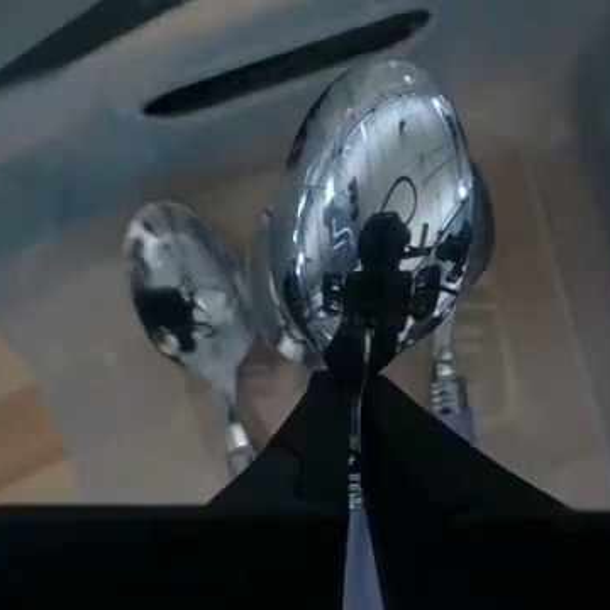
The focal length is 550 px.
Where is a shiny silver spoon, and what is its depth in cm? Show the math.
Pixel: (188, 290)
Opposite edges: (162, 354), (247, 311)
Size in pixels = √((247 − 162)² + (354 − 311)²) = 95 px
Actual size ≈ 2.6 cm
Depth = focal length × actual size ÷ size in pixels = 550 × 2.6 ÷ 95 = 15.1 cm
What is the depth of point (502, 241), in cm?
16.1
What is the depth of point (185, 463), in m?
0.173
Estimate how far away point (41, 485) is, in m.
0.178
